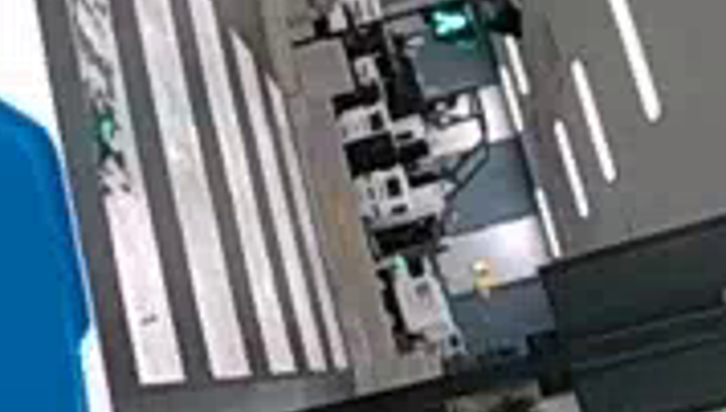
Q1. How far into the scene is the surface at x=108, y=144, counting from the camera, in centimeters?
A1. 289cm from the camera.

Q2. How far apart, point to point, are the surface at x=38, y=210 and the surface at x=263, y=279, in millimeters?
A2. I'd say 4119mm.

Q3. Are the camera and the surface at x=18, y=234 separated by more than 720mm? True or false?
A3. False

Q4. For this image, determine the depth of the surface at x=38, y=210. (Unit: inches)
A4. Depth: 19in.

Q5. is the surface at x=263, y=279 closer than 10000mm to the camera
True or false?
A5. True

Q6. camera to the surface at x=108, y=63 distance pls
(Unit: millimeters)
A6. Somewhere near 3099mm.

